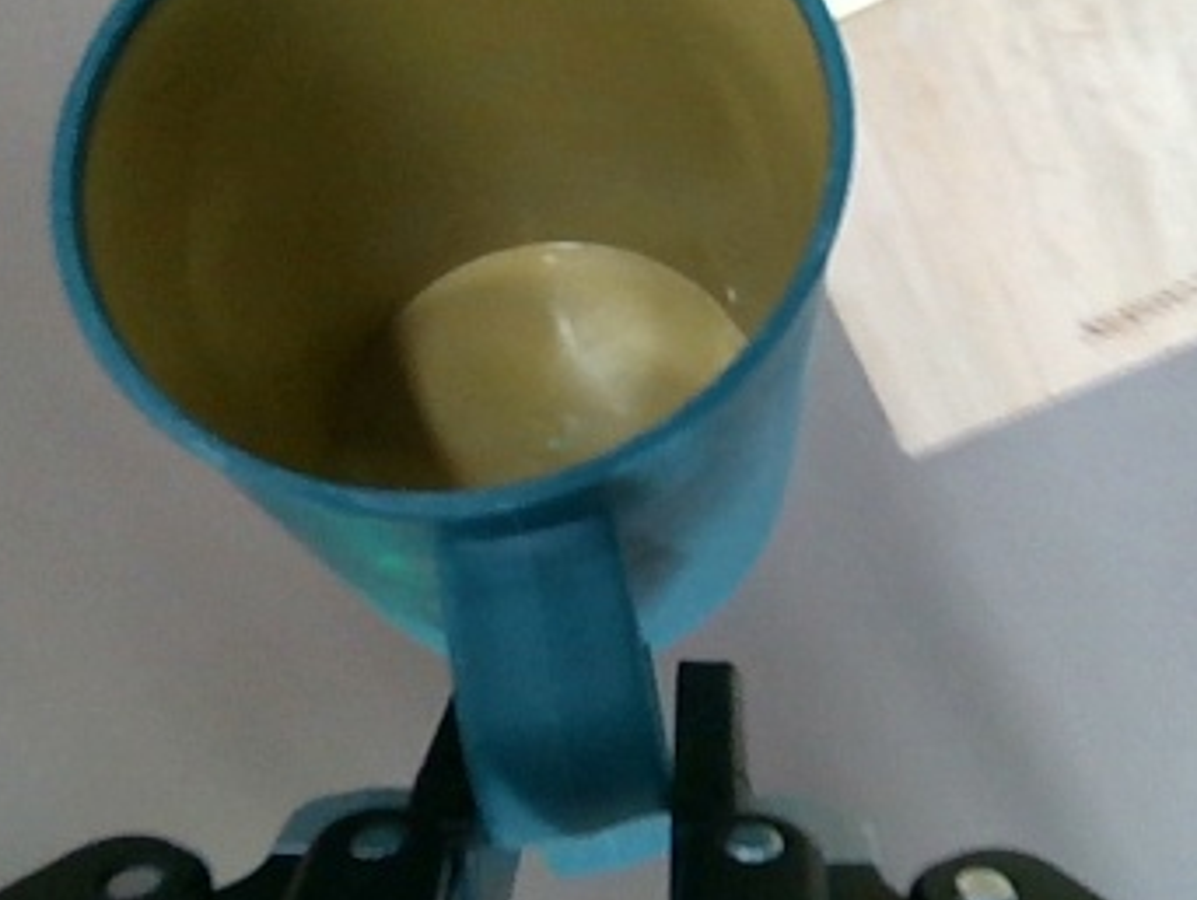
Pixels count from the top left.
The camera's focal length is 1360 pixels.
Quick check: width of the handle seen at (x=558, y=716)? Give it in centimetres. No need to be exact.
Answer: I'd put it at 2 cm.
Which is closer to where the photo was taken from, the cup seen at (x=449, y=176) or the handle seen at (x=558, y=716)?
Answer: Should be the handle.
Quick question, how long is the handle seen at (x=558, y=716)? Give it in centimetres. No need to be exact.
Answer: Looks like 3 cm.
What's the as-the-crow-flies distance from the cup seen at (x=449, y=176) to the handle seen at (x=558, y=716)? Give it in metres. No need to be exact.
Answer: Around 0.10 m, point to point.
